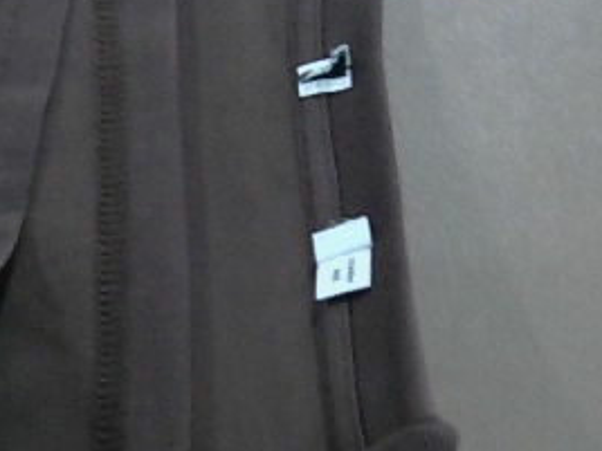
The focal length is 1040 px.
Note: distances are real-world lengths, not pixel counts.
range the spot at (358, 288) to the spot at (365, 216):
1.8 cm
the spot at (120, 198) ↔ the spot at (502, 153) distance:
9.1 cm
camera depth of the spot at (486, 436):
22.2 cm
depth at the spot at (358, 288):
24.0 cm
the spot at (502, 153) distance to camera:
25.2 cm
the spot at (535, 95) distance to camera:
25.9 cm
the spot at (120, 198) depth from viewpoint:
24.5 cm
